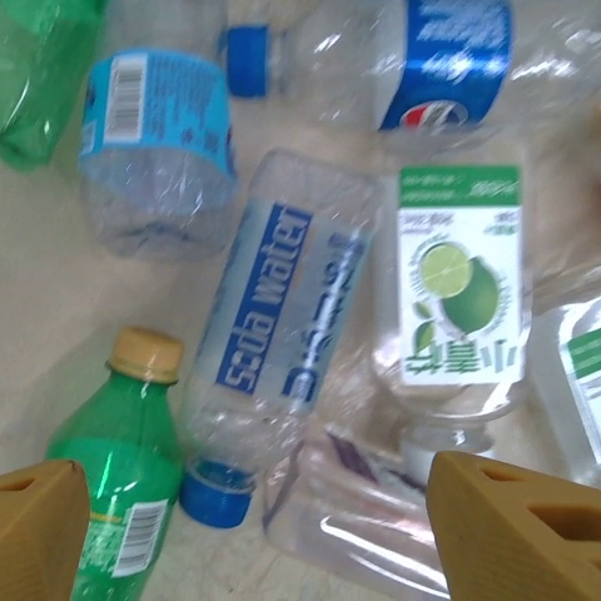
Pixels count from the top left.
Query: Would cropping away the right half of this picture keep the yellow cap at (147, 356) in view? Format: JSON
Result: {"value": "yes"}
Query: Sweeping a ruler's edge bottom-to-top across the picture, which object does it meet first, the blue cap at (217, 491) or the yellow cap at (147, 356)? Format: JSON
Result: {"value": "the blue cap"}
